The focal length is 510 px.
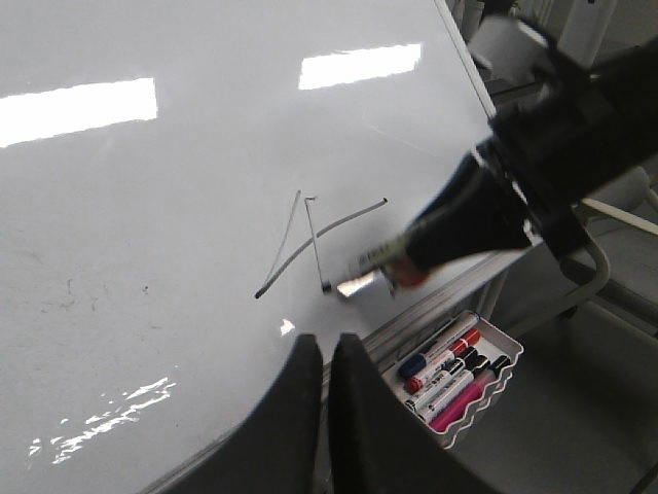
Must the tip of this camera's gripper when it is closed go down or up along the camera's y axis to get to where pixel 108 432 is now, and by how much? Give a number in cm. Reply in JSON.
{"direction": "down", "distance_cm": 6.5}

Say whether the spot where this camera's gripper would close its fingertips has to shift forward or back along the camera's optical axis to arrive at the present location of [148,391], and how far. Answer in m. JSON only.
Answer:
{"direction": "forward", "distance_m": 0.143}

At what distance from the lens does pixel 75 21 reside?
0.292m

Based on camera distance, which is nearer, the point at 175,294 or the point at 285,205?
the point at 175,294

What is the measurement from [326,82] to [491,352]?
1.311ft

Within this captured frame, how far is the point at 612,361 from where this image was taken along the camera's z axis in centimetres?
176.4

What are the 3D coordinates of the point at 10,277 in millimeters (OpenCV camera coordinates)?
(-148, 24, 238)

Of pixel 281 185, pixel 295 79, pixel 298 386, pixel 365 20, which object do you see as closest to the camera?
pixel 298 386

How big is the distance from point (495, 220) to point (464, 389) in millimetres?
310

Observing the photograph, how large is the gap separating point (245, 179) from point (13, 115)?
0.433 feet

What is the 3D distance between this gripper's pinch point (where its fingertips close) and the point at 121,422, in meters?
0.176

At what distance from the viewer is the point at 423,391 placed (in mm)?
547

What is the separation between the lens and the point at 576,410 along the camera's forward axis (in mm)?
1551

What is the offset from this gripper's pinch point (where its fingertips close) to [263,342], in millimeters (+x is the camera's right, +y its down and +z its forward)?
(-40, 37, 192)

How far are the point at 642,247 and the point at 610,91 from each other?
137.4 cm

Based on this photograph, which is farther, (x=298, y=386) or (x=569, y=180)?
(x=569, y=180)

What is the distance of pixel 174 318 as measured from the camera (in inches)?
10.97

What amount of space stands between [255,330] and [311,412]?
0.233 meters

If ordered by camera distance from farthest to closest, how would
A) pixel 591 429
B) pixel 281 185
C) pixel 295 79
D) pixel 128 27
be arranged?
1. pixel 591 429
2. pixel 295 79
3. pixel 281 185
4. pixel 128 27

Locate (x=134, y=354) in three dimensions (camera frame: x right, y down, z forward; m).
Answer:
(-0.100, 0.065, 0.261)

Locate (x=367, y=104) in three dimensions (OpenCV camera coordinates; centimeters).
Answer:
(3.3, -10.5, 43.7)

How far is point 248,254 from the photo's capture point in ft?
1.053

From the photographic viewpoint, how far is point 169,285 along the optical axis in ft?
0.929

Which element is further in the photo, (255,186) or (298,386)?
(255,186)

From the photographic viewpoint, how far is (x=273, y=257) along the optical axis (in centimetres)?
33.3

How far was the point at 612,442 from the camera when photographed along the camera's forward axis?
4.841ft

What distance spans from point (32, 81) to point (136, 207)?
0.082 meters
